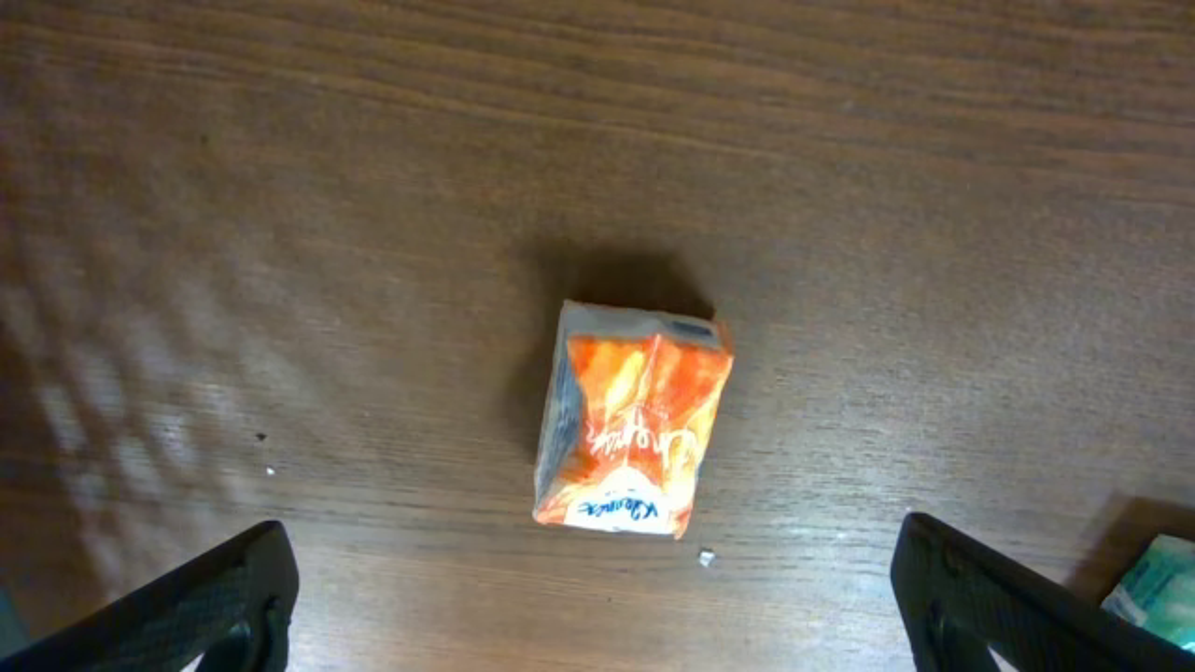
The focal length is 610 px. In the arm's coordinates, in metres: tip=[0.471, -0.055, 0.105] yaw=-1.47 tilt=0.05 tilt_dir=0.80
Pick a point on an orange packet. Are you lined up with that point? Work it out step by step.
Orange packet: pixel (641, 372)
Where the gripper would land: (607, 335)
Gap right in the picture: about 0.010 m
Gap up in the picture: about -0.011 m
Picture right, in the arm's axes = (cos(yaw), sin(yaw)) = (cos(-1.47), sin(-1.47)) = (0.101, -0.995)
Picture up, in the arm's axes = (-sin(yaw), cos(yaw)) = (0.995, 0.101)
Move = gap right * picture right + gap up * picture up = 0.010 * (0.101, -0.995) + (-0.011) * (0.995, 0.101) = (-0.010, -0.011) m
Goal = tip + move = (0.471, -0.055) + (-0.010, -0.011) = (0.461, -0.066) m
Distance to move = sqrt((-0.010)^2 + (-0.011)^2) = 0.015 m
Lined up (within 0.02 m)? 0.015 < 0.02, so yes
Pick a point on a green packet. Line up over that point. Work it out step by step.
Green packet: pixel (1151, 600)
Where the gripper would land: (607, 335)
Gap right in the picture: about 0.210 m
Gap up in the picture: about -0.113 m
Picture right, in the arm's axes = (cos(yaw), sin(yaw)) = (cos(-1.47), sin(-1.47)) = (0.101, -0.995)
Picture up, in the arm's axes = (-sin(yaw), cos(yaw)) = (0.995, 0.101)
Move = gap right * picture right + gap up * picture up = 0.210 * (0.101, -0.995) + (-0.113) * (0.995, 0.101) = (-0.091, -0.220) m
Goal = tip + move = (0.471, -0.055) + (-0.091, -0.220) = (0.380, -0.275) m
Distance to move = sqrt((-0.091)^2 + (-0.220)^2) = 0.238 m
Lined up to begin with (within 0.02 m)? 0.238 >= 0.02, so no
